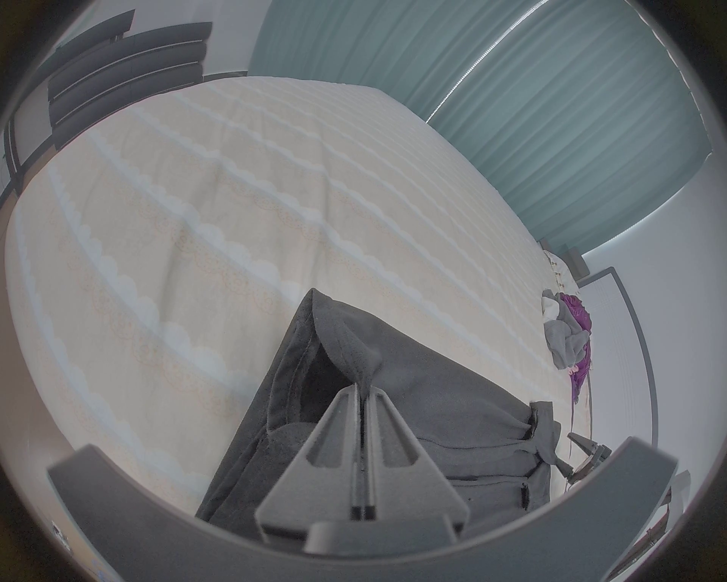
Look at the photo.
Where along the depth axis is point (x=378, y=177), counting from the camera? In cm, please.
Estimated at 28.7 centimeters.
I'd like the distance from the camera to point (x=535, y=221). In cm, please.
Roughly 122.3 centimeters from the viewpoint.
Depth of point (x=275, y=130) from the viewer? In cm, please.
About 22.6 centimeters from the camera.
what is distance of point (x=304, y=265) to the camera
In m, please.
0.165 meters or so.
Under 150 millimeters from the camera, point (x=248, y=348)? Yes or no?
Yes
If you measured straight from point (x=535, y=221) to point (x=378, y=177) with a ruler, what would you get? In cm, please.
Best guess: 171.6 centimeters.
